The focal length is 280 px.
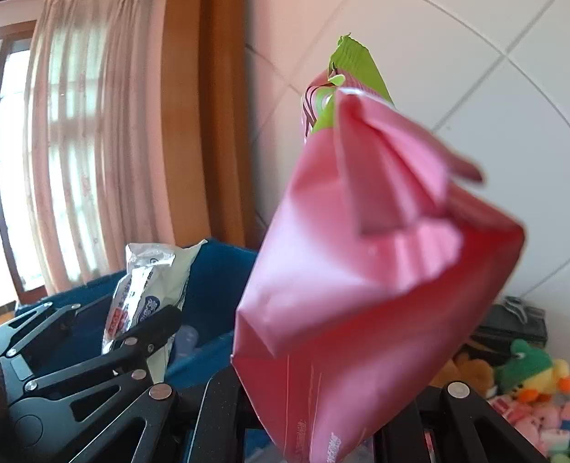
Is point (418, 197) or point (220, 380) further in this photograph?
point (220, 380)

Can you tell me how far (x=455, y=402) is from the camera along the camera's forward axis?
5.9 cm

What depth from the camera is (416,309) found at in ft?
0.165

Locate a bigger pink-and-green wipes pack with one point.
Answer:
[360, 283]

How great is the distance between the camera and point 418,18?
0.448 meters

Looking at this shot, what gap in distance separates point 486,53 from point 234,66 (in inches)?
27.53

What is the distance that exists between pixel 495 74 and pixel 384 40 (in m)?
0.264

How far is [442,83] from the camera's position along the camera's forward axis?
0.476 metres

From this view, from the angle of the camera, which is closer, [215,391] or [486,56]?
[215,391]

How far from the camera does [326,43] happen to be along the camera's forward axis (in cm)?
60.4

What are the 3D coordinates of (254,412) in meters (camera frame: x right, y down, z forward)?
(-0.010, 0.052, 0.069)

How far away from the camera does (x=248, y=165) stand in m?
0.878

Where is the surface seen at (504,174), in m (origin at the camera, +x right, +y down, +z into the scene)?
(0.452, -0.125, 0.450)

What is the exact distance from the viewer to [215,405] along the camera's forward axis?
0.226ft

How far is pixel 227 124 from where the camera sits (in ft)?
2.636

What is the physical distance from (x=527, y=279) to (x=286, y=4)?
957 mm

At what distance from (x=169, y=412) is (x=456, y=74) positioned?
2.198 ft

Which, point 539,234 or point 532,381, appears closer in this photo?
point 532,381
